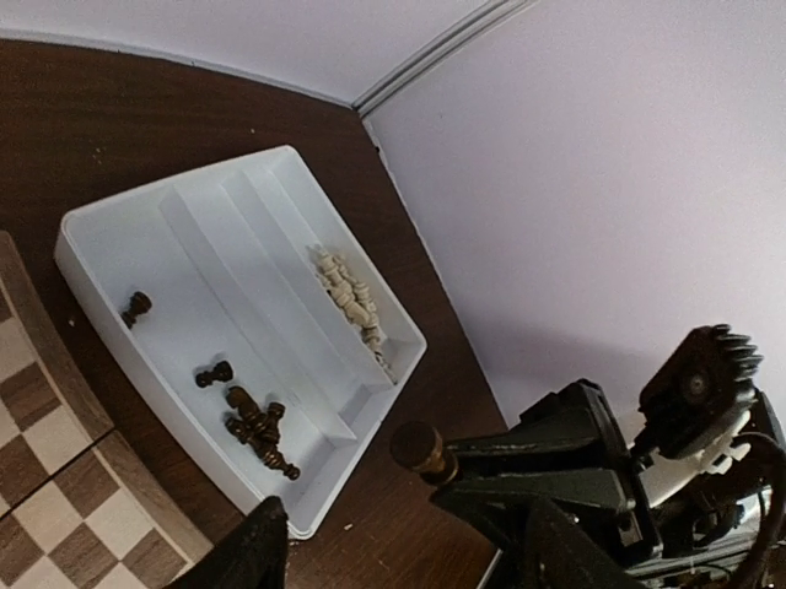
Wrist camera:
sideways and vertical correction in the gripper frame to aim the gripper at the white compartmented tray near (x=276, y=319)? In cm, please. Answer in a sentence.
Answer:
To line the gripper up with the white compartmented tray near (x=276, y=319) in its own frame, it should move 11.7cm left and 7.1cm down.
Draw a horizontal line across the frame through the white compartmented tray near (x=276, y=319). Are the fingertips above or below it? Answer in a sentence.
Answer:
In the frame, the fingertips are below the white compartmented tray near (x=276, y=319).
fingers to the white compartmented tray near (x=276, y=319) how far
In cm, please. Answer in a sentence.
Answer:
From the end effector fingertips to the white compartmented tray it is 29.1cm.
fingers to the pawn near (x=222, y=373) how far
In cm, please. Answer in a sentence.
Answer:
From the end effector fingertips to the pawn near (x=222, y=373) it is 23.2cm.
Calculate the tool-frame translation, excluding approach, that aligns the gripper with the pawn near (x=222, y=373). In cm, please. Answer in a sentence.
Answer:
To line the gripper up with the pawn near (x=222, y=373) in its own frame, it should move 13.6cm left and 7.5cm down.
